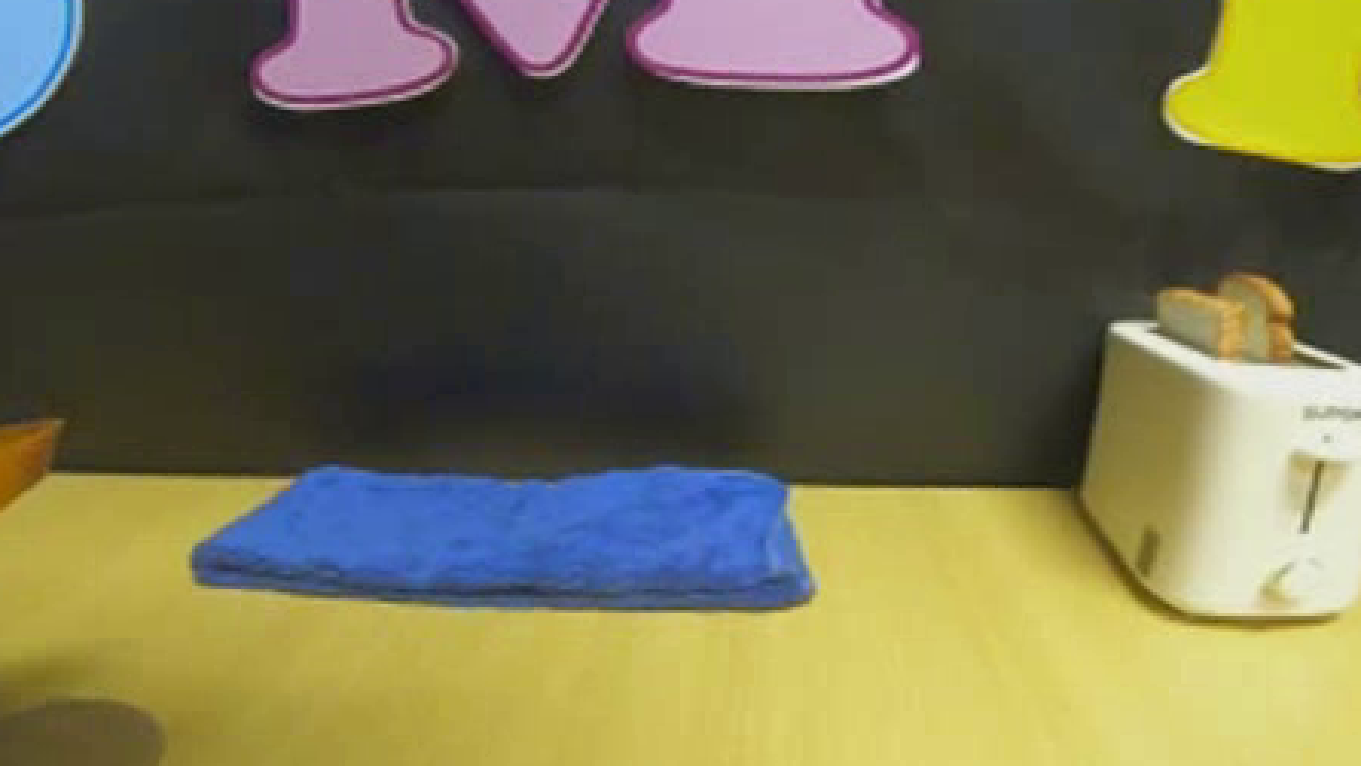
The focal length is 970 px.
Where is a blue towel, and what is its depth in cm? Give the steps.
Location: (657, 538)
Edges: (212, 538), (794, 538)
Apparent size = 794 - 212 = 582 px
Real size: about 35.8 cm
Distance from the camera = focal length * real size / apparent size = 970 * 35.8 / 582 = 59.7 cm
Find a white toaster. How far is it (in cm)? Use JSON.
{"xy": [1240, 456], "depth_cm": 41.3}
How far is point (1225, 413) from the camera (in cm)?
41.7
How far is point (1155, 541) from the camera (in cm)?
49.0
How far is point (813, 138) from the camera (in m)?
0.545
